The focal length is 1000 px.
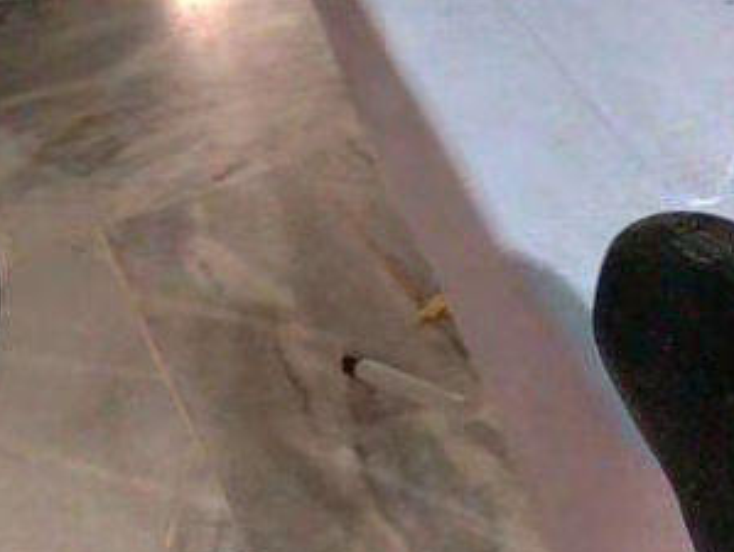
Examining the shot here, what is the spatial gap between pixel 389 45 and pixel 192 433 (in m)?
0.836

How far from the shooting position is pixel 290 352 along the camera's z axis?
3.612 feet

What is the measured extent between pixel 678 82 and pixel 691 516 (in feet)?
0.445

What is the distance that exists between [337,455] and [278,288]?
240 millimetres

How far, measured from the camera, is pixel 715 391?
0.285ft

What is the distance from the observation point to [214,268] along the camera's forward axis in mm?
1189

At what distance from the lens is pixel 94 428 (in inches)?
40.20

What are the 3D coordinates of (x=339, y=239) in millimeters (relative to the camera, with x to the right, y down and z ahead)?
(-36, -46, 1236)

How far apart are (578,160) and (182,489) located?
33.38 inches

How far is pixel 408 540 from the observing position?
37.31 inches

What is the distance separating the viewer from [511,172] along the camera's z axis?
188 mm

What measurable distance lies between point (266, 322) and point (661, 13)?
3.017 ft

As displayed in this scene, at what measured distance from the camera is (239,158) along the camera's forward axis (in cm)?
134.6

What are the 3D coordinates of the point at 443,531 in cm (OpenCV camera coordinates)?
(6.7, 23.5, 95.7)

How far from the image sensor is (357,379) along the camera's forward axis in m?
1.074

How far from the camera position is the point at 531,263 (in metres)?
0.169

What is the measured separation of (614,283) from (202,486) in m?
0.918

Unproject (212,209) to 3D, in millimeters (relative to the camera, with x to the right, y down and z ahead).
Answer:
(-201, -86, 1268)
